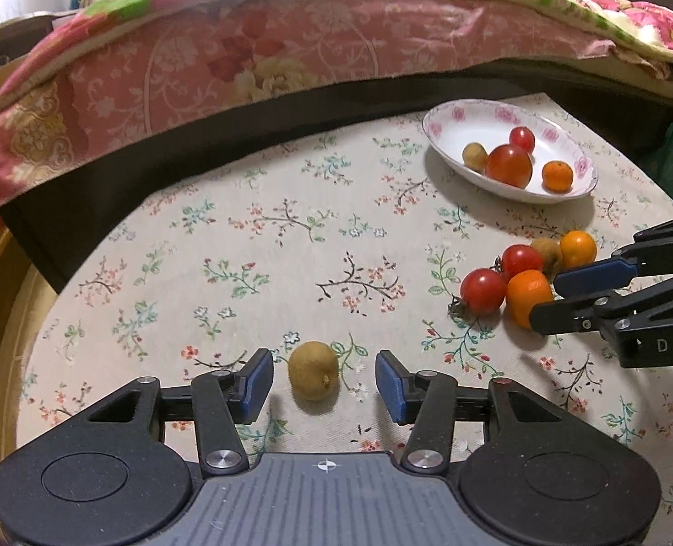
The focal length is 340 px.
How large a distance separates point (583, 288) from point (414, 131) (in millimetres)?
257

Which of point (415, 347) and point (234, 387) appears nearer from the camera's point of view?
point (234, 387)

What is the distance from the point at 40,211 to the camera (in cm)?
27.8

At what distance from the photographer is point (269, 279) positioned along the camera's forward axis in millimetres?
231

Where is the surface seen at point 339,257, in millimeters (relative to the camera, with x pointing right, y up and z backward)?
(2, 11, -242)

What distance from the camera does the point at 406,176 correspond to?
0.992 feet

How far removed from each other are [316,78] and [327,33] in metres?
0.05

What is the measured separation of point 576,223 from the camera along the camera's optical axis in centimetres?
25.4

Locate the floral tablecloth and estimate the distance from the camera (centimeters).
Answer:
(253,253), 24.7 centimeters

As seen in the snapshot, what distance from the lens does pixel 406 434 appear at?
16.1 centimetres

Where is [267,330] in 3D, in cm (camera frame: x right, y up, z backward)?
(-4.2, -3.5, -20.5)

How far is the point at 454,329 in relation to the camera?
0.20m

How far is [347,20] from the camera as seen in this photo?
293 millimetres

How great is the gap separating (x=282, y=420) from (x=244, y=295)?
0.09 metres

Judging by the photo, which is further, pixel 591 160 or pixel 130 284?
pixel 591 160

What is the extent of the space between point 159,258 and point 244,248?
73 mm

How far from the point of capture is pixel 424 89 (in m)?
0.36

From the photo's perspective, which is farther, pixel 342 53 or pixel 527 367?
pixel 342 53

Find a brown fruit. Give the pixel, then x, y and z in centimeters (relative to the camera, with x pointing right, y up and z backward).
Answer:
[313, 376], at (-1.1, -5.1, -16.3)
